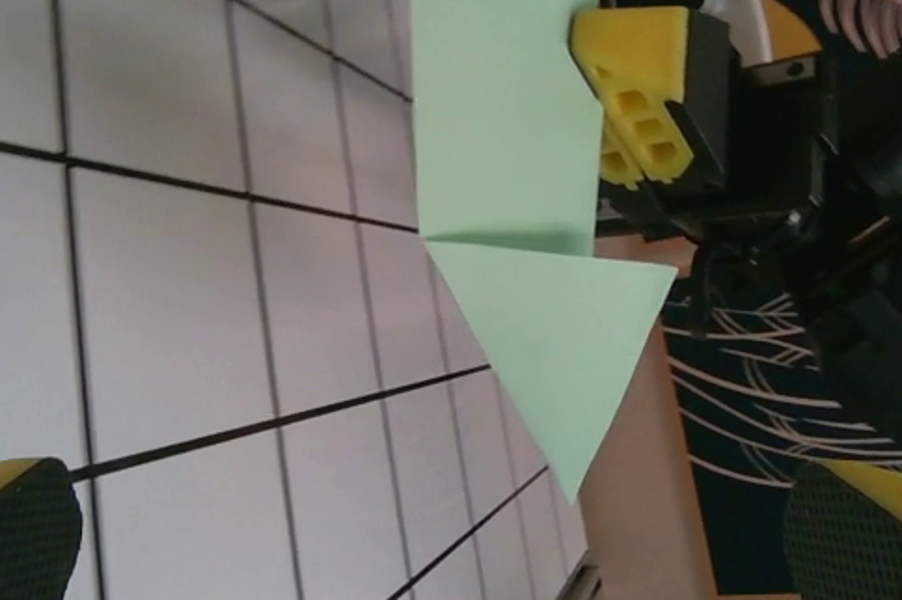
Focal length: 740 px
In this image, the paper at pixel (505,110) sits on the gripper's right.
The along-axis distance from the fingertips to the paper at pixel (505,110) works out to 5.1 inches.
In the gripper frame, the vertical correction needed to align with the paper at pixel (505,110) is 0.4 inches up.
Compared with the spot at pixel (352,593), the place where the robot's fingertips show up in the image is higher.
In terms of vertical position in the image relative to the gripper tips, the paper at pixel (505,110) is further up.
